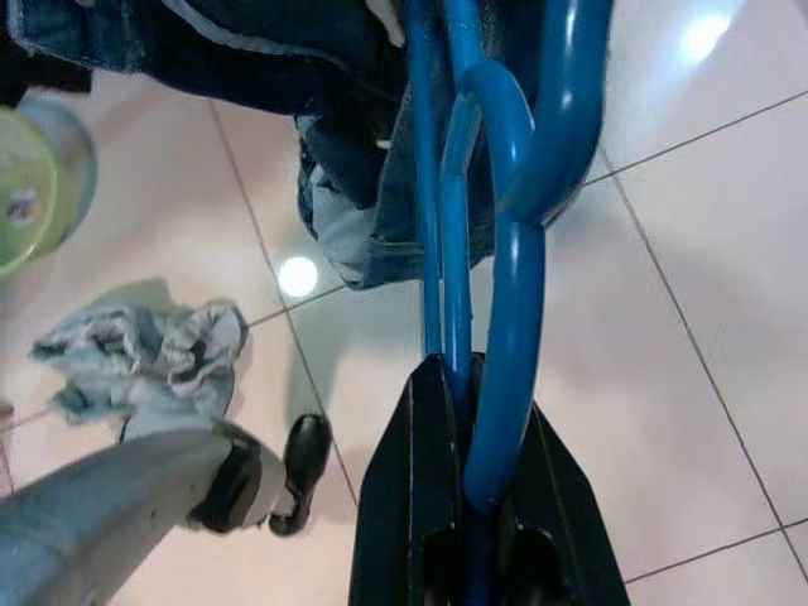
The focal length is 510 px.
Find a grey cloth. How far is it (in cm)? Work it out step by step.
Position in the image: (142, 365)
Edges: (61, 371), (233, 369)
Span in the image = sqrt((233 - 61)^2 + (371 - 369)^2) = 172 px
True span ≈ 26.9 cm
Distance = focal length * true span / span in the image = 510 * 26.9 / 172 = 79.8 cm
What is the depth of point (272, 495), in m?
0.59
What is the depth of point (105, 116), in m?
0.92
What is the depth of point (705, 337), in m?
0.69
